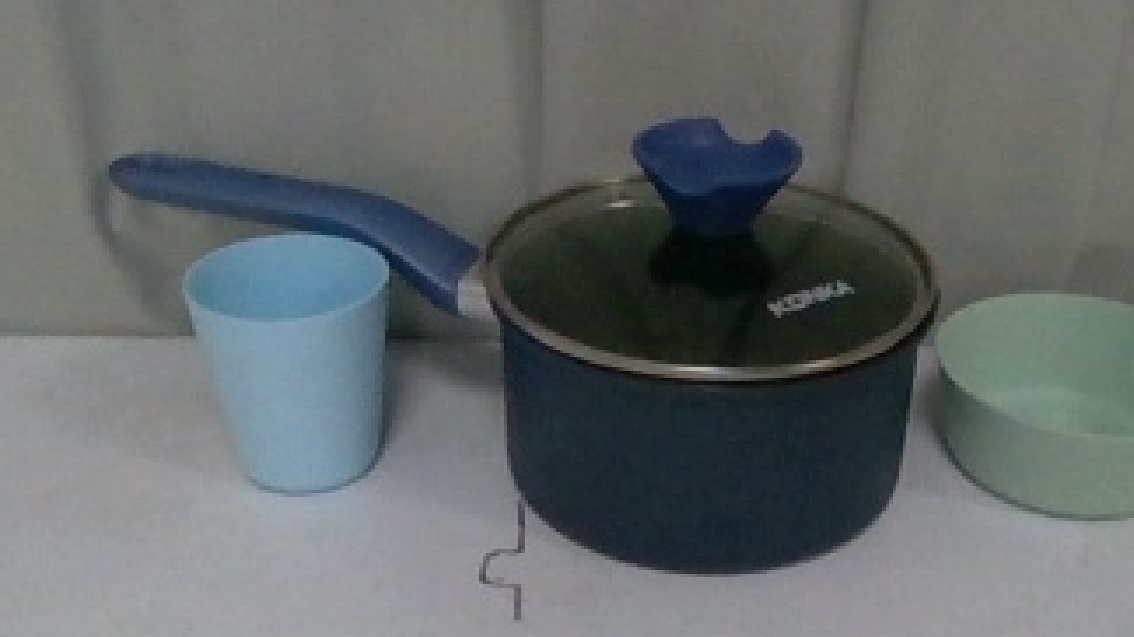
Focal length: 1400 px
> To shove the whole blue cup toward the middle of the image, which side of it do you press on, right or left?
Left.
> Which side edge, right or left, could the whole blue cup reach with the shorter sideways trip?
Left.
